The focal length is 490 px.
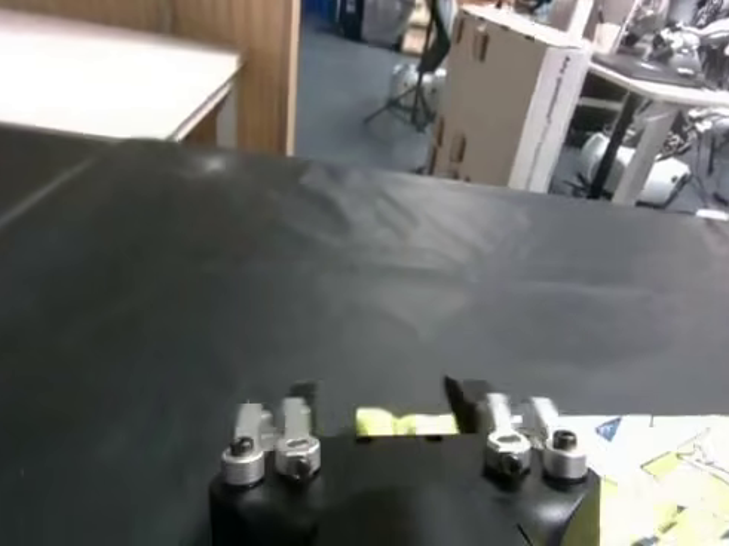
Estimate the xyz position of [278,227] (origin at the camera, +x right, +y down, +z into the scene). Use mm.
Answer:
(-73, -38, 414)

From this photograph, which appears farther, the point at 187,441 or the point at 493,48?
the point at 493,48

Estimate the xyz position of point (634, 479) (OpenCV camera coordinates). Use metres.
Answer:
(0.132, 0.101, 0.235)

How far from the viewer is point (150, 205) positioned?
0.41 m

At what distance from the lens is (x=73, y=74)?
0.71 m

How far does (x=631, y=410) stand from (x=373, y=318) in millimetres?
171

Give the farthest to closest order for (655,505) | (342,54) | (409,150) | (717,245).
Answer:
(342,54), (409,150), (717,245), (655,505)

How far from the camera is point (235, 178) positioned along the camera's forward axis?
18.78 inches

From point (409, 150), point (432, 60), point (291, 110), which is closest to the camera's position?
point (291, 110)

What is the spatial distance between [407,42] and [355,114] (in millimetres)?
2490

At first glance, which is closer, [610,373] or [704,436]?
[704,436]

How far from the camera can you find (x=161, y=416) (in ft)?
0.81

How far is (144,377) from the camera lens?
0.865 feet

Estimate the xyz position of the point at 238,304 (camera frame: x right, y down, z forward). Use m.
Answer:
(-0.084, 0.021, 0.325)

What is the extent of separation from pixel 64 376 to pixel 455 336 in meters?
0.23

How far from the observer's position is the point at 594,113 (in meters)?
3.60

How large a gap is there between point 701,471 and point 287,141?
0.93m

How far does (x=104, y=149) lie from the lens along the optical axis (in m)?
0.49

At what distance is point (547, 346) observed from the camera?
33.4cm

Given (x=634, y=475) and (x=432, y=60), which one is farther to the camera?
(x=432, y=60)

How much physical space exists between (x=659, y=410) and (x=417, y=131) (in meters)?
3.22

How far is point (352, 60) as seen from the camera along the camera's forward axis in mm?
4904

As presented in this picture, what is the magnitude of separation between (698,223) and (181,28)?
3.811ft
